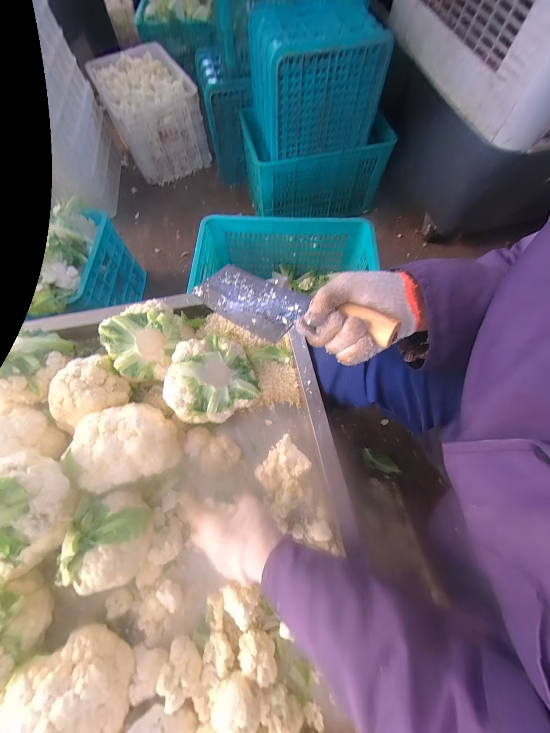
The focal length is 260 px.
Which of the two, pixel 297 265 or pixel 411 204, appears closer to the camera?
pixel 297 265

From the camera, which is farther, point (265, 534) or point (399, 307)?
point (265, 534)

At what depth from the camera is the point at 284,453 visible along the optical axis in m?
0.471

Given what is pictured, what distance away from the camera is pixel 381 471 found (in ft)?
2.535

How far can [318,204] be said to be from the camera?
42.32 inches

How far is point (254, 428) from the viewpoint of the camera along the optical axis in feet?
1.757

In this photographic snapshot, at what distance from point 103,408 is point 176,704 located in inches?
16.94

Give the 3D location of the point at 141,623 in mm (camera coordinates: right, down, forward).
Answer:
(-206, 398, 403)

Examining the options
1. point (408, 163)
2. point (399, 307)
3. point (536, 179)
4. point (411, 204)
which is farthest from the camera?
point (411, 204)

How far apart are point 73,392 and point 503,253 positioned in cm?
67.2

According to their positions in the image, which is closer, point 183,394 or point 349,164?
point 183,394

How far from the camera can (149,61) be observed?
3.451 feet

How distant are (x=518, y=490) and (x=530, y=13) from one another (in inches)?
42.58

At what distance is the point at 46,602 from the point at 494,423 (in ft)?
2.065

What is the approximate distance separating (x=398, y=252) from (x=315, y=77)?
0.705m

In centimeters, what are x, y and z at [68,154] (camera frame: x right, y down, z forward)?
(-72.6, -74.4, 91.7)

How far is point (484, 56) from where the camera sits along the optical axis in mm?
697

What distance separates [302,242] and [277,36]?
459mm

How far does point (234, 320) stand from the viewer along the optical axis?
313 mm

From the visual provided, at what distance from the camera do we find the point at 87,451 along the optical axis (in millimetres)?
394

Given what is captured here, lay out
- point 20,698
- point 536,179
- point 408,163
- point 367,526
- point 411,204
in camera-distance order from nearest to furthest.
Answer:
point 20,698 → point 367,526 → point 536,179 → point 408,163 → point 411,204

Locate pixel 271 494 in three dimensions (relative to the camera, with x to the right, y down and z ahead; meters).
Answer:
(-0.006, 0.238, 0.483)

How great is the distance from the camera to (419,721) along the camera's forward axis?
206mm
